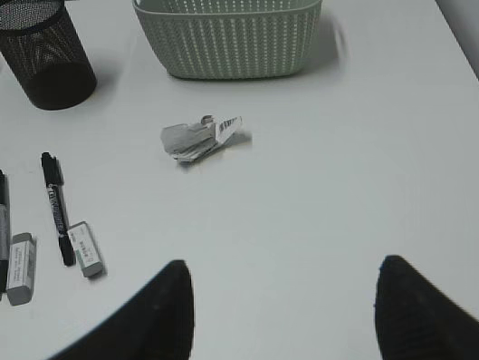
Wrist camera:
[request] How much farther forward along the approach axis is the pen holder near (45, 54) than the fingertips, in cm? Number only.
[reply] 35.5
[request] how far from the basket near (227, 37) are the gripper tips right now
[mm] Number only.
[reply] 376
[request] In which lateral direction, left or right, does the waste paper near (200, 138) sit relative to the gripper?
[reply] left
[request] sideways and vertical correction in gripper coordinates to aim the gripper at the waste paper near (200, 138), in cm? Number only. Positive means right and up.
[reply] -7.6, -4.7
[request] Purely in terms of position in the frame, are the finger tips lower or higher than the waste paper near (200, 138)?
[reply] Lower
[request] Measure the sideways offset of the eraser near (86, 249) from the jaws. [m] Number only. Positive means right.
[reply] -0.158
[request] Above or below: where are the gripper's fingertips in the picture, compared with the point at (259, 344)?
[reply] Above
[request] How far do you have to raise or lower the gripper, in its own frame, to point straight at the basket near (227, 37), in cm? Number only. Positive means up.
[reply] 3.8
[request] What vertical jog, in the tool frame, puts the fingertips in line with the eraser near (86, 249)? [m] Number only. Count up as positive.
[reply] -0.111
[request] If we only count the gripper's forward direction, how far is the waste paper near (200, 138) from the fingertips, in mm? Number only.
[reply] 313
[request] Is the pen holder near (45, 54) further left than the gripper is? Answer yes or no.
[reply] Yes
